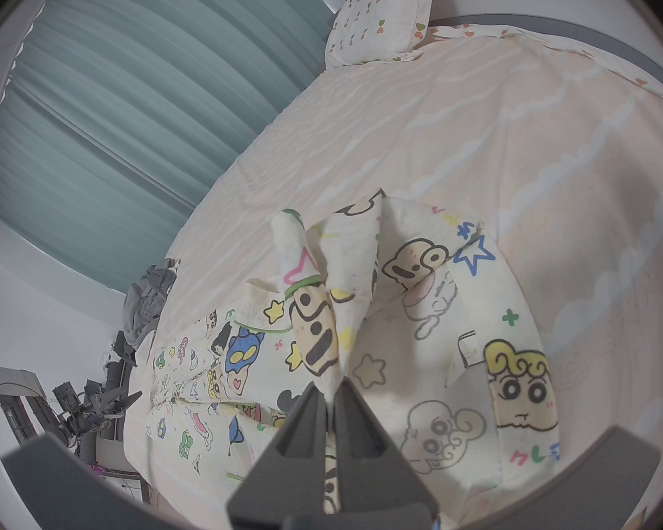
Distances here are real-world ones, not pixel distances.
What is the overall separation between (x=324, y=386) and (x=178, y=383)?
0.327 meters

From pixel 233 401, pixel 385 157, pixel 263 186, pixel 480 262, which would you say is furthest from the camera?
pixel 263 186

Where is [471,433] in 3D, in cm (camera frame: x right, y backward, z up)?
(7.1, -7.1, -8.3)

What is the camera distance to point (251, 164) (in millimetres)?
631

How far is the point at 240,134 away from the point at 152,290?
1.146 metres

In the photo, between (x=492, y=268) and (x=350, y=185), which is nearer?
(x=492, y=268)

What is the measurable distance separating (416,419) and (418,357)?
1.39 inches

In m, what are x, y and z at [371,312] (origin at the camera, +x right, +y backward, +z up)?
(0.027, -0.137, -0.033)

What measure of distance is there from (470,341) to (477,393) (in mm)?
28

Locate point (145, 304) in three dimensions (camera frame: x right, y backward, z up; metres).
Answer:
(-0.716, -0.606, -0.145)

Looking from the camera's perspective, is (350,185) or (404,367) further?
(350,185)

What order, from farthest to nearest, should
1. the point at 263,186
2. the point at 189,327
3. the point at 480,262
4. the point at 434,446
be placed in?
the point at 263,186 > the point at 189,327 > the point at 480,262 > the point at 434,446

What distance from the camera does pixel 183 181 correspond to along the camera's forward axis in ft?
4.193

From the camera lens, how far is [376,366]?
0.391ft

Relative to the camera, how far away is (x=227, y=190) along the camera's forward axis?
708 mm

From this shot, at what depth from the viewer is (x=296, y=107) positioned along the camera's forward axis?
0.701 metres

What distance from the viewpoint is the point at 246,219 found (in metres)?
0.387

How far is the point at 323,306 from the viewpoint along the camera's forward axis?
7.8 cm

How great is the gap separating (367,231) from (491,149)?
145 millimetres

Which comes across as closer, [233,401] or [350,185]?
[233,401]

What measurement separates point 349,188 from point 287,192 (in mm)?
143

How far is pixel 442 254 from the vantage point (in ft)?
0.363

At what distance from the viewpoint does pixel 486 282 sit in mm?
98
